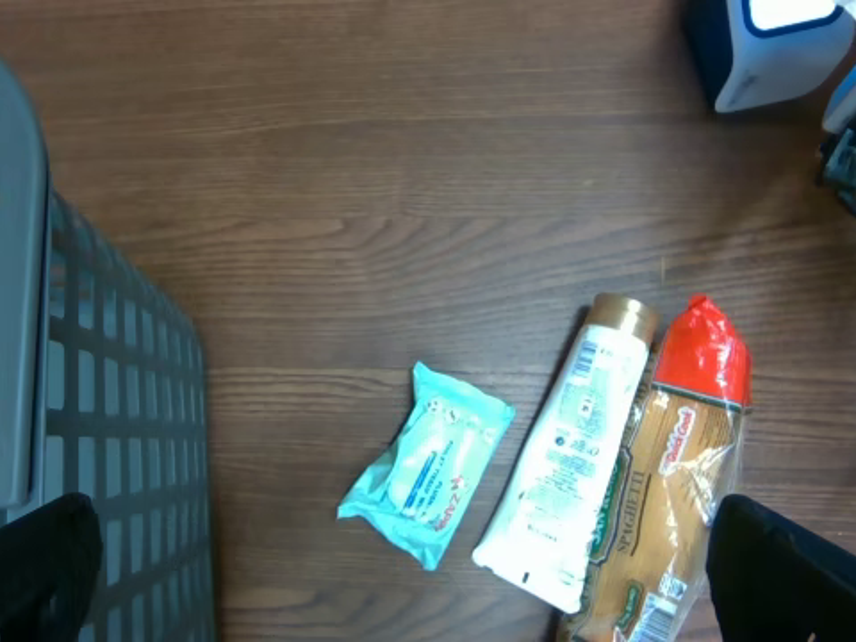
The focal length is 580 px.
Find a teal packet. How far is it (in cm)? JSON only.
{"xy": [411, 493], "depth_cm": 39.9}
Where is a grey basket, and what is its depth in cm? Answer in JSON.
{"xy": [13, 353], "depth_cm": 17.2}
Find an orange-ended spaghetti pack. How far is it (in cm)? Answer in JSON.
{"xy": [680, 455], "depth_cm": 37.6}
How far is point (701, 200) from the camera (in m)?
0.460
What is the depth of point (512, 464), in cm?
42.8
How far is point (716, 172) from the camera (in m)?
0.464
